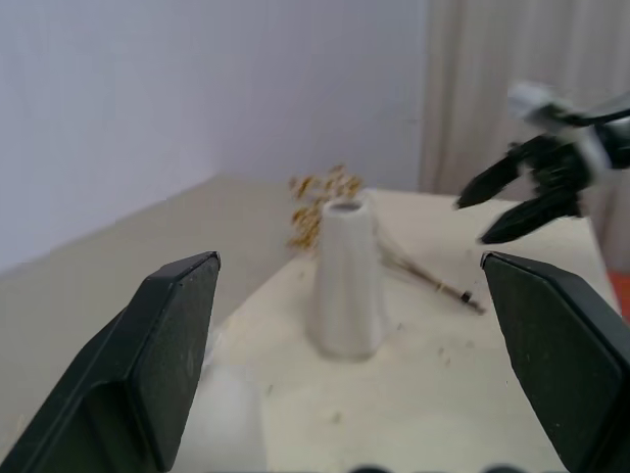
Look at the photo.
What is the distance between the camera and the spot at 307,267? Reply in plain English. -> It's 0.56m away.
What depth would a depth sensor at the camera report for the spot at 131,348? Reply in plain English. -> The camera is 0.06m from the spot at 131,348.
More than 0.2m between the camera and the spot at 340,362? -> Yes
